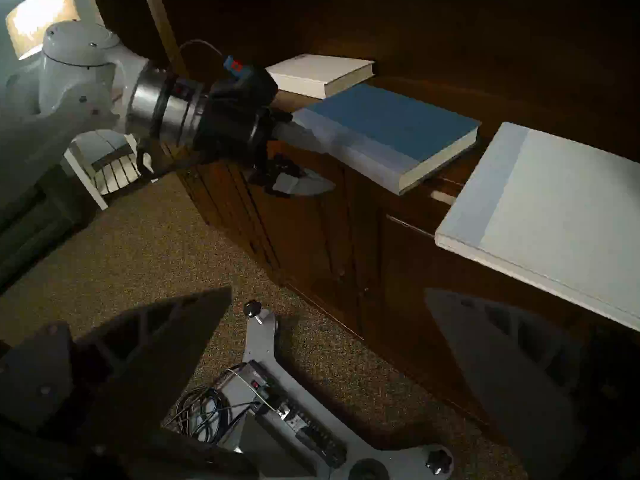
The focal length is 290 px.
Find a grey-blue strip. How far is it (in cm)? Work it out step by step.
Location: (476, 203)
Edges: (471, 174), (503, 189)
Span in the image = sqrt((503 - 471)**2 + (189 - 174)**2) = 35 px
Physical span ~ 3.6 cm
Depth = focal length * physical span / span in the image = 290 * 3.6 / 35 = 29.8 cm
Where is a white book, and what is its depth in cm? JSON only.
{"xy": [318, 76], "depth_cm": 56.8}
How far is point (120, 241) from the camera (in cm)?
153.2
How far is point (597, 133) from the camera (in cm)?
36.5
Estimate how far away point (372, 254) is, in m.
0.52
